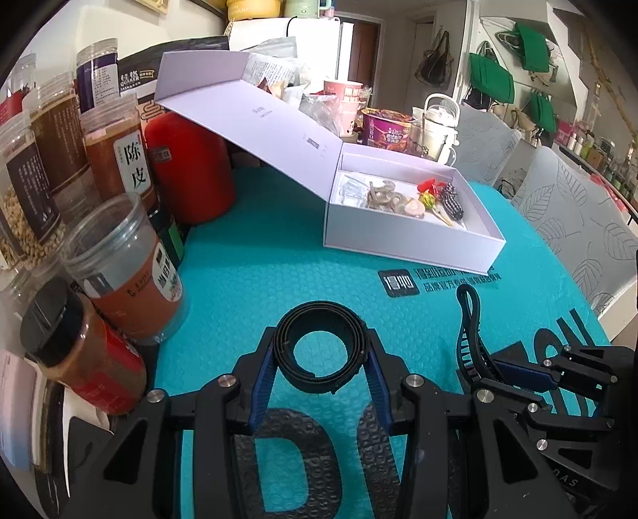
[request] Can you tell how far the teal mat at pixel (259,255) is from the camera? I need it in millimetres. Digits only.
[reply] 265
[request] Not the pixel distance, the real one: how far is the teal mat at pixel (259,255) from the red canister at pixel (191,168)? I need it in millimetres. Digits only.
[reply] 136
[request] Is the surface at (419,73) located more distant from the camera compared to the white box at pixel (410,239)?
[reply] Yes
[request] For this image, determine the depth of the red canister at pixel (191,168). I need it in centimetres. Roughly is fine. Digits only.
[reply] 24
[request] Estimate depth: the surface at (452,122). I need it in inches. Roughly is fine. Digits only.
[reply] 18
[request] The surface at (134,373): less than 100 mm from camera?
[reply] No
